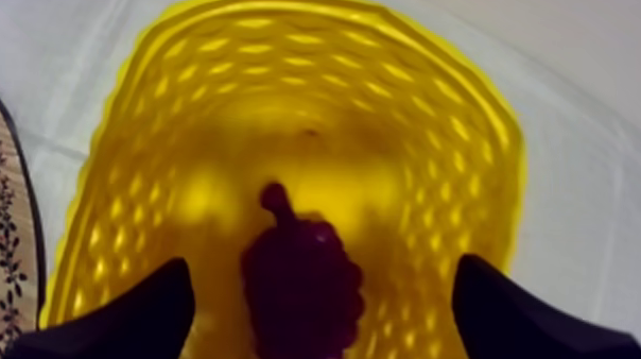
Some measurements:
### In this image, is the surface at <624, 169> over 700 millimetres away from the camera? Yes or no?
No

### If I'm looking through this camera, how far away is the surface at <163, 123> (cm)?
Estimated at 18.1 centimetres.

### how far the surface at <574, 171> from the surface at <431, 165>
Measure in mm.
Roughly 159 millimetres.

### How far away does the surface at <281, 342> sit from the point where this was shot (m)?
Estimated at 0.230 metres.

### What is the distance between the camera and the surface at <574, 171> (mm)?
About 289 millimetres from the camera.

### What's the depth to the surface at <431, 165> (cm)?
Estimated at 22.3 centimetres.

